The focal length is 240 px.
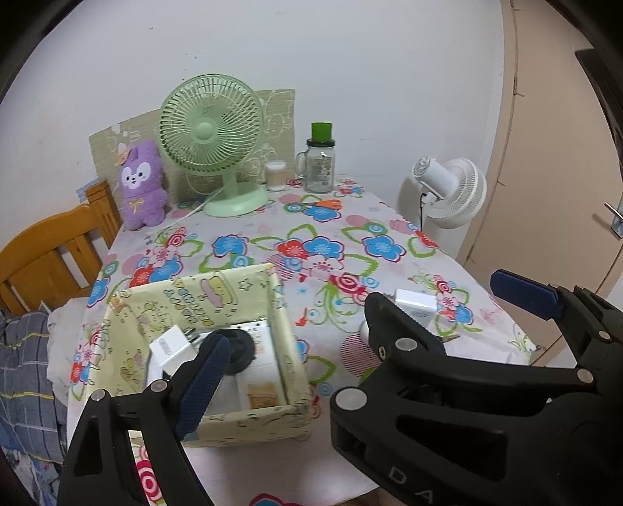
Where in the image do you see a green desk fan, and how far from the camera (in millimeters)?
(210, 136), 355 millimeters

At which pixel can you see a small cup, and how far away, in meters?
(277, 175), 0.600 meters

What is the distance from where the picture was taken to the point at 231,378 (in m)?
0.23

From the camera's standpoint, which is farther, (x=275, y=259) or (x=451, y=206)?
(x=451, y=206)

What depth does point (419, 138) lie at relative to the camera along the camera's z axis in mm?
754

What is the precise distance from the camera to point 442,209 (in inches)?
29.32

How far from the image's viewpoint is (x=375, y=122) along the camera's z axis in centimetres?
66.2

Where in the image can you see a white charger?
(171, 343)

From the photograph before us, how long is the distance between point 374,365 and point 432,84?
95.5cm

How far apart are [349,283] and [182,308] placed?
0.23 metres

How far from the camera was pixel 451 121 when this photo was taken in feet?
2.42

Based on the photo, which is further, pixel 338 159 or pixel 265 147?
pixel 338 159

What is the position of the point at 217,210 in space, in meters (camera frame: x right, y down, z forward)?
(-0.227, -0.146, 0.520)

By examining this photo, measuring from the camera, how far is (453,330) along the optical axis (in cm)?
28.9

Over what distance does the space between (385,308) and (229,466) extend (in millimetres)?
220

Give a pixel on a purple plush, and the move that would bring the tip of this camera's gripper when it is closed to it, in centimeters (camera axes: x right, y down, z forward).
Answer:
[142,187], offset (-41.1, -23.9, 31.1)

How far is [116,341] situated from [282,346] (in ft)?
0.60

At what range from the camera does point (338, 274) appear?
0.37 m

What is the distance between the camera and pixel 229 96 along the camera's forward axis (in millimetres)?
322

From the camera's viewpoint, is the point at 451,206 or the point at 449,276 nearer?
the point at 449,276

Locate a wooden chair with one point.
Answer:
[51,253]

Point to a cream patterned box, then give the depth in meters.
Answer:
(249, 424), 0.129 meters

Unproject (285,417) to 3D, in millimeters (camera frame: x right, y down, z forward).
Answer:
(-18, 94, 134)
